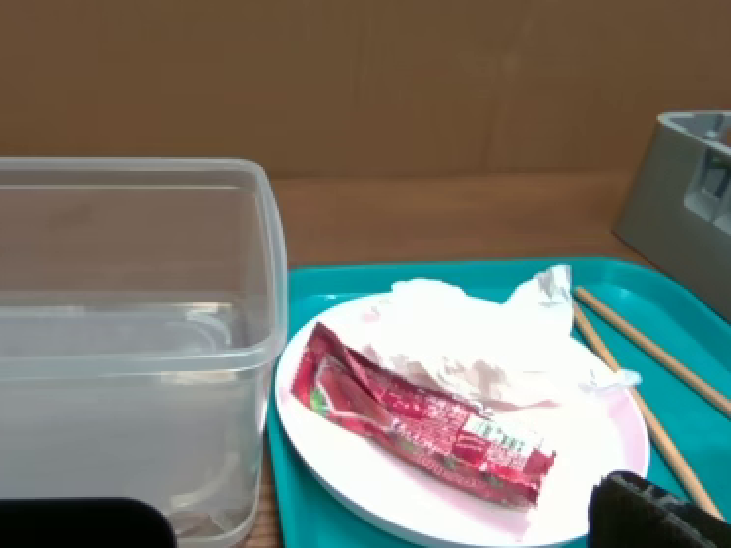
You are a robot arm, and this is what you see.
Operator: What 3D move in camera directions (left/right, up/down, forward/back) takes the white plate at pixel x=397, y=497 to the position of the crinkled red wrapper at pixel x=486, y=454?
Robot: Right 44 mm, up 17 mm, forward 10 mm.
Operator: Going by the picture alone, is the crinkled red wrapper up or down from the white tissue? One word.
Robot: Down.
Operator: Do the jaws appear to the right of the white tissue? Yes or no?
Robot: No.
